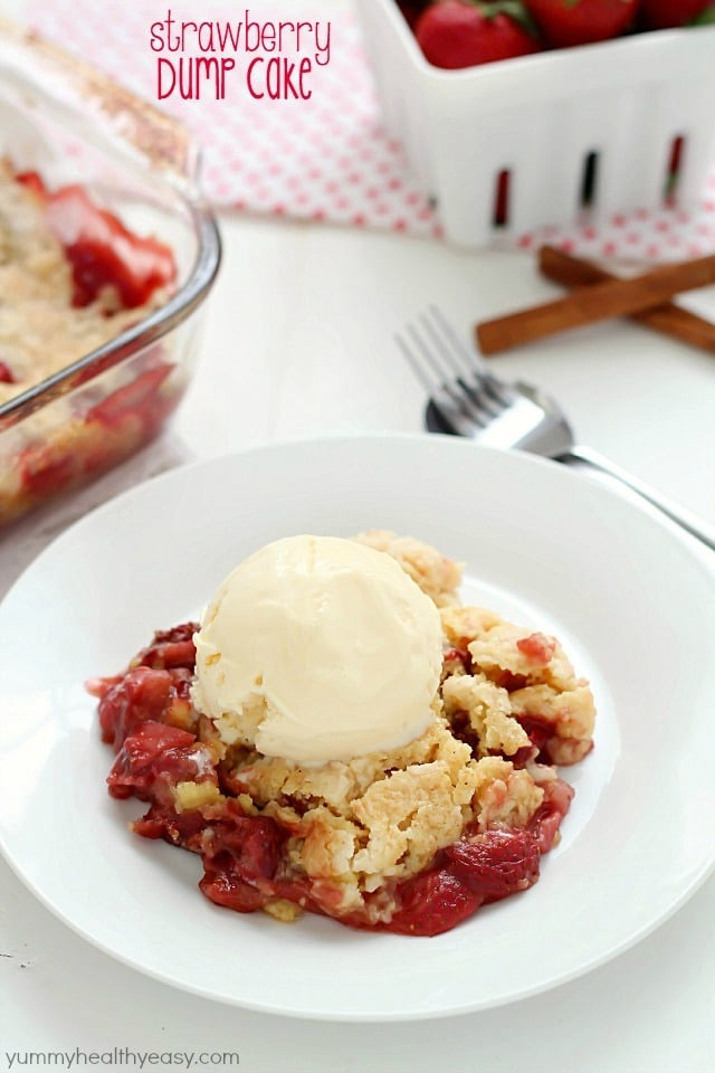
**Question:** Please tell me the depth of the fork tine at pixel [460, 367] as seen from the camera.
**Answer:** around 0.594 m

**Question:** Which object lies further away from the lens, the point at [585, 401] or the scoop of vanilla ice cream at pixel [318, 653]?
**Answer:** the point at [585, 401]

**Question:** In terms of distance to the camera, which is greater: the point at [476, 715] or the point at [318, 347]?
**Answer:** the point at [318, 347]

**Question:** how far away is the point at [694, 573] from the camera in this shot
**Answer:** around 0.483 m

